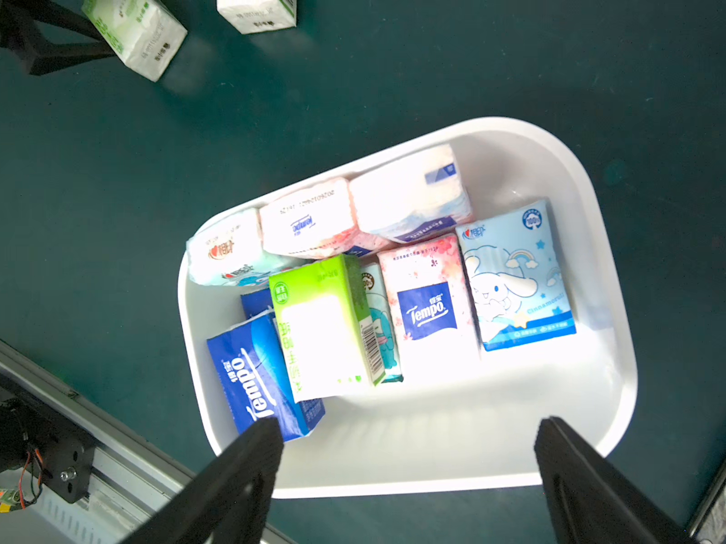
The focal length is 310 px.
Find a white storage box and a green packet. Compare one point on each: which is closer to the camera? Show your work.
White storage box: at (433, 433), depth ≈ 20.1 cm
Green packet: at (330, 346), depth ≈ 17.6 cm
Compare the depths: 17.6 < 20.1
Closer to the camera: green packet
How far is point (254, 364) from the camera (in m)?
0.19
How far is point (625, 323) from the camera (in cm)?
13.5
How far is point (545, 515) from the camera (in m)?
0.21
